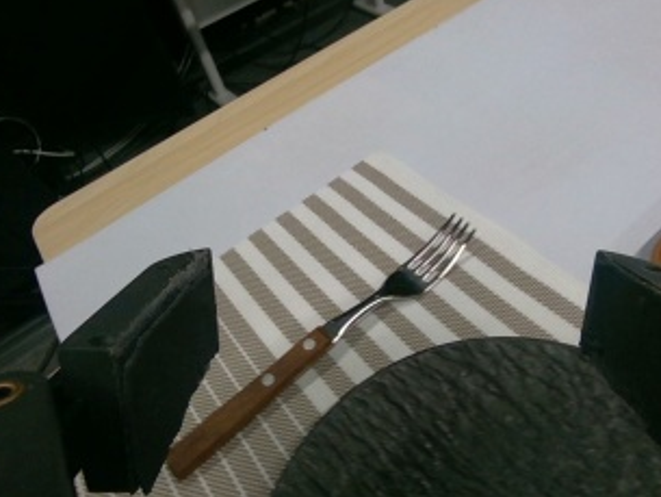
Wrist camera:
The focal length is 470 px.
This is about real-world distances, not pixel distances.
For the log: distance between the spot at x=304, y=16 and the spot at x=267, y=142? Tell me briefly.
roughly 179.8 centimetres
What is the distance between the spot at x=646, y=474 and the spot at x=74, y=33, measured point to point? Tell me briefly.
Looks like 155.1 centimetres.
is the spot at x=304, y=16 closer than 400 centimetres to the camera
Yes
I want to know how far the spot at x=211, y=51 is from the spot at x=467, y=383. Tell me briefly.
It's about 191.5 centimetres.
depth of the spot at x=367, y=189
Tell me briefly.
Roughly 33.3 centimetres from the viewpoint.
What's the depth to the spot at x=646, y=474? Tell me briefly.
17.8 centimetres or so.
